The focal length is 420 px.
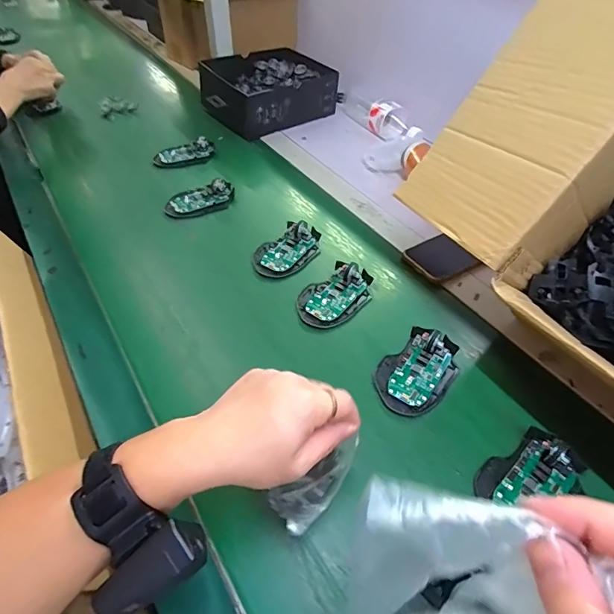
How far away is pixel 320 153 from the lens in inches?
32.38

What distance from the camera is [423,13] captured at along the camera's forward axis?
0.764 metres

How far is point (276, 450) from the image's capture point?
29.4 centimetres

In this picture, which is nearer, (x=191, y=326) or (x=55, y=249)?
(x=191, y=326)

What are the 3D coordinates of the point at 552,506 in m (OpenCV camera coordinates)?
(0.103, 0.084, 0.177)

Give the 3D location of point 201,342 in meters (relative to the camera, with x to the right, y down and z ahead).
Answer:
(-0.127, 0.043, 0.508)

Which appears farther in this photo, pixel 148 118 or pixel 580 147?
pixel 148 118

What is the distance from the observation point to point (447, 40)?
0.753 meters

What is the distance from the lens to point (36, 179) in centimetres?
75.4

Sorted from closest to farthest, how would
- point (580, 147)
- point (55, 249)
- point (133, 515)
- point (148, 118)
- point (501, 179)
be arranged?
point (133, 515) < point (580, 147) < point (501, 179) < point (55, 249) < point (148, 118)

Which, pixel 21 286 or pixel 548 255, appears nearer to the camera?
pixel 548 255

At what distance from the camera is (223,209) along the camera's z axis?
690mm

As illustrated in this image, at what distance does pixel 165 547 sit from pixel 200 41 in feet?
3.602

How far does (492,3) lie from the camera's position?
0.683 m

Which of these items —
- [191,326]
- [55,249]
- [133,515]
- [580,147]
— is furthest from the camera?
[55,249]

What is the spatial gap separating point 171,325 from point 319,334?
18.1cm

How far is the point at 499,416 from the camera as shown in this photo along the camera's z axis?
0.454 m

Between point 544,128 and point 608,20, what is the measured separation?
9.6 centimetres

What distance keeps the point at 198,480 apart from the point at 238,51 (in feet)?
2.954

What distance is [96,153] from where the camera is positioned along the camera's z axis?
820 mm

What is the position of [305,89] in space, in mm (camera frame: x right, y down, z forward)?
(-4, -427, 825)

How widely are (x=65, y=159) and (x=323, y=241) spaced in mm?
548

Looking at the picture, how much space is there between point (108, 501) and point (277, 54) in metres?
0.942
